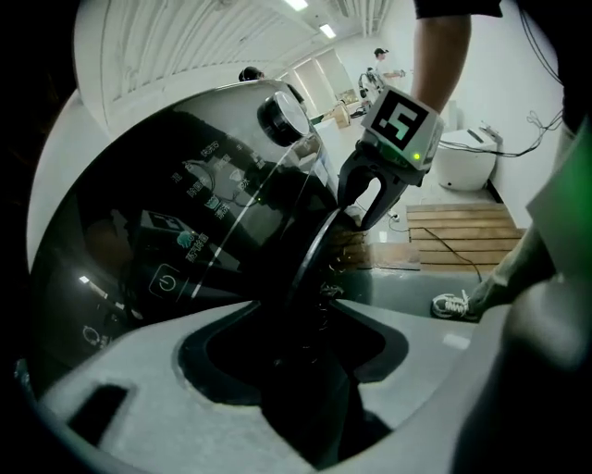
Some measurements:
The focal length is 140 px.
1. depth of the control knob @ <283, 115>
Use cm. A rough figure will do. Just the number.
12
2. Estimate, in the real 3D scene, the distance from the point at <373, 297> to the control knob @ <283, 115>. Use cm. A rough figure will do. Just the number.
86
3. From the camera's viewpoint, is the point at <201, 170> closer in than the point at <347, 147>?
Yes.
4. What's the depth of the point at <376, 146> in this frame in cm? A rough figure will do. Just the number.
15
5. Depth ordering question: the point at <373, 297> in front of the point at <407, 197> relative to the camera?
Yes.
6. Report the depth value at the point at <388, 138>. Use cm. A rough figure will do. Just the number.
12
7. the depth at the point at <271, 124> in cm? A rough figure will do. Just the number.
13
